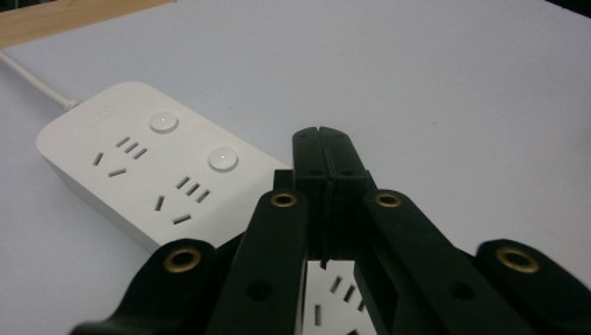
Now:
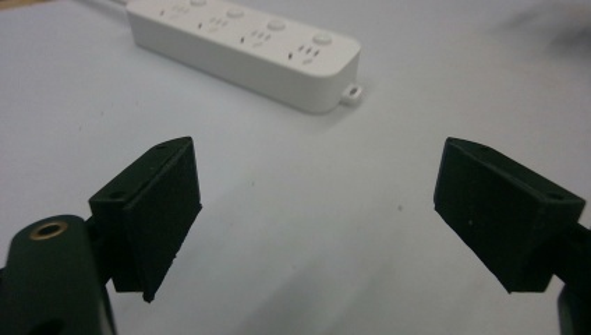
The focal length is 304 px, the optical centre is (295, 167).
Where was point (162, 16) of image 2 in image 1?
[97, 167]
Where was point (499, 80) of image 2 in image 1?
out of view
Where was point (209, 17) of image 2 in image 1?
[179, 172]
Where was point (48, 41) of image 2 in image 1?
out of view
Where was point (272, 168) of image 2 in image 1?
out of view
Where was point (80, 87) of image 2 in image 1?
out of view
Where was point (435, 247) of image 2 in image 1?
out of view
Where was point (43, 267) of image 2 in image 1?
on the gripper
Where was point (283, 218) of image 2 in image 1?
out of view
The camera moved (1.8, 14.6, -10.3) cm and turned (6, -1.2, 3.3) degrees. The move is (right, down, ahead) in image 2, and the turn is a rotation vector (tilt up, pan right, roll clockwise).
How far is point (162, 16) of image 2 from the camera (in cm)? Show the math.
Same point in image 1: (97, 167)
Lens distortion: small
Corrected for the turn = (97, 167) rotated by (-6, 1.2, -3.3) degrees = (106, 210)
Disparity in y = 210 - 16 = 194 px
Pixels from centre = 210 - 167 = 43 px
Depth = (focal length · move down - pixels from centre · move ahead) / disparity = (304 · 14.6 - 43 · (-10.3)) / 194 = (4438.4 - (-442.9)) / 194 = 4881.3 / 194 = 25.2 cm
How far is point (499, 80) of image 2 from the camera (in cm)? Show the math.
Same point in image 1: out of view, so can't triangulate
Depth by eye ≈ 26.8 cm
